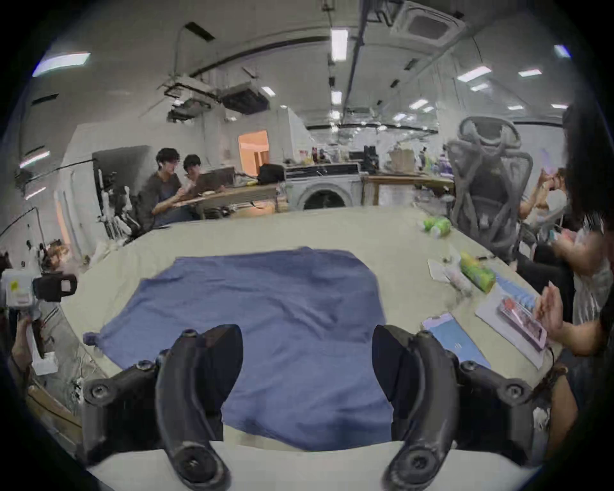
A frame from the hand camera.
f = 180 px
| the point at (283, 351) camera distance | 10 inches |
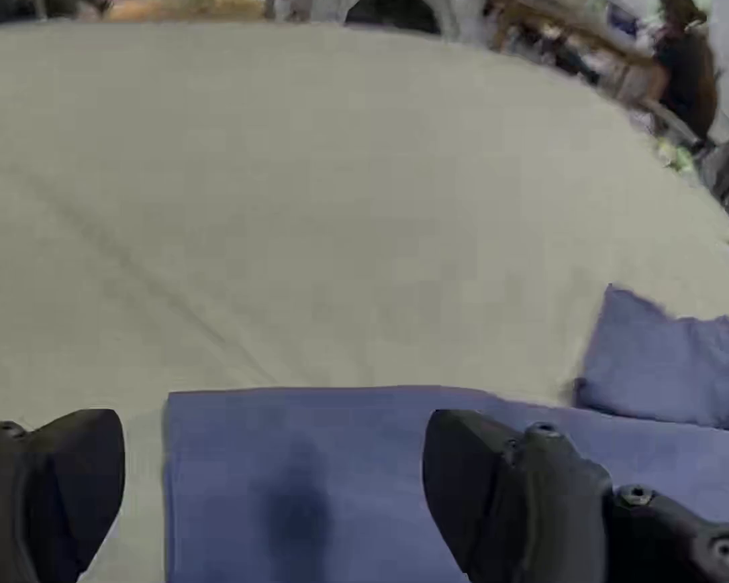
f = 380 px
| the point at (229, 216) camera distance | 10 inches |
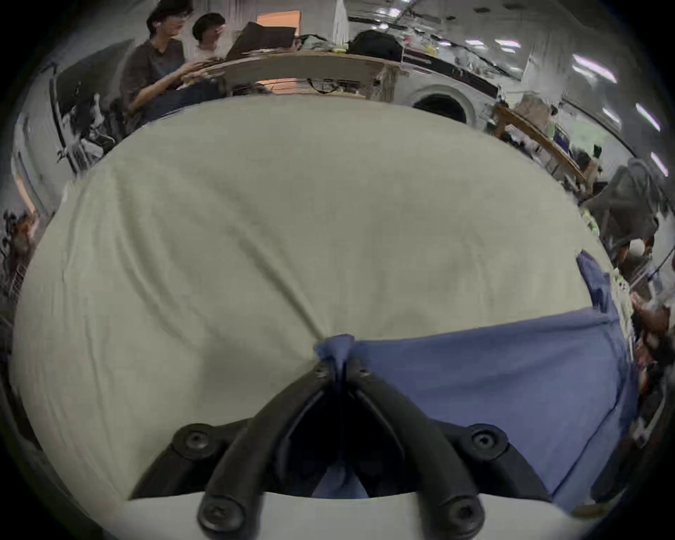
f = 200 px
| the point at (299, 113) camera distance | 13 inches |
